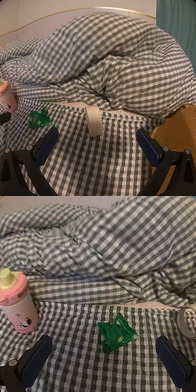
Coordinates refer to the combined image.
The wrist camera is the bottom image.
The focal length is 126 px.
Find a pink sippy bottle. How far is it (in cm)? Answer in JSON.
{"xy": [15, 302], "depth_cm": 20.0}
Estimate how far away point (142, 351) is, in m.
0.241
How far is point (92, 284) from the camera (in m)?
0.311
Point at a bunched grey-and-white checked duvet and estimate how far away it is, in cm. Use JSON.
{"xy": [108, 248], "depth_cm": 24.4}
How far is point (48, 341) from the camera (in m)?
0.101
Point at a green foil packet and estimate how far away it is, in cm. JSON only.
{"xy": [116, 335], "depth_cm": 24.6}
